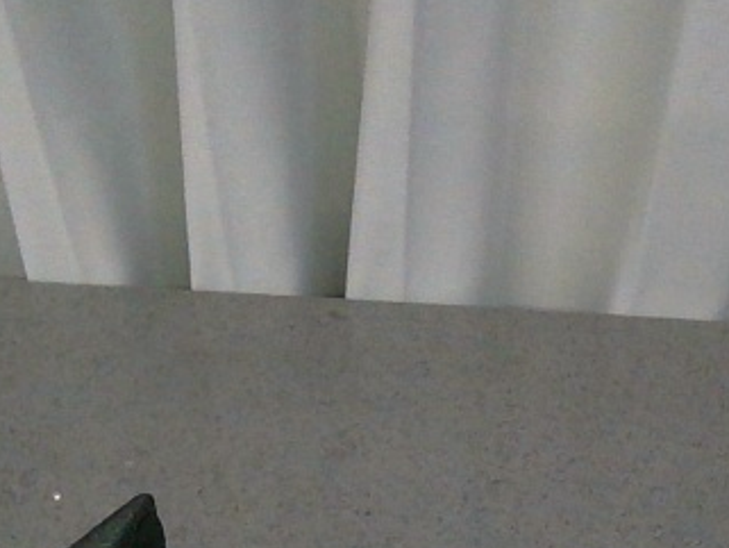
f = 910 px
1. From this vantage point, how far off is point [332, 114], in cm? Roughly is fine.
68cm
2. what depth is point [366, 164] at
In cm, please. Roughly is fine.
66cm
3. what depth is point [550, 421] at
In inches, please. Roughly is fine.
23in
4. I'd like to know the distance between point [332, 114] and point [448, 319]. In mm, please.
176mm
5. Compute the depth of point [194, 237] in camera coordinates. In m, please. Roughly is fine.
0.71m
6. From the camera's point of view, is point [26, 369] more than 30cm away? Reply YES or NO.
YES
